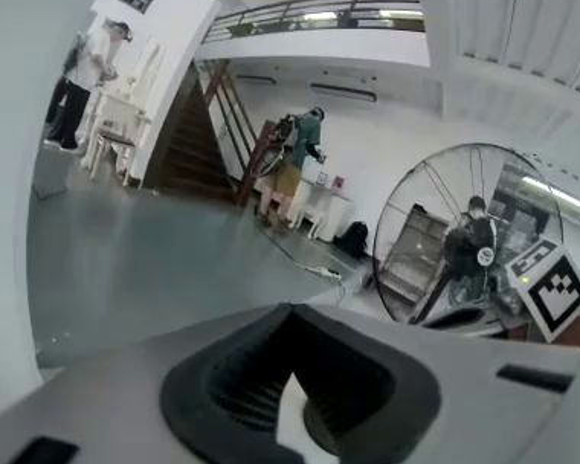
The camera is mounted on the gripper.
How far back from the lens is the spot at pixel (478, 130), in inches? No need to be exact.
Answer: 102 in
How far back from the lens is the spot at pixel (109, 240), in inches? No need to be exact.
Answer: 45 in
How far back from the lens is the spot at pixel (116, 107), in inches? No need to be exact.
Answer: 72 in
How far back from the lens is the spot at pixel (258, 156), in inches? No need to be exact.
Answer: 127 in
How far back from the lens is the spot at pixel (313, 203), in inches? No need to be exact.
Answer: 153 in
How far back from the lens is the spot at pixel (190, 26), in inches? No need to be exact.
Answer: 67 in
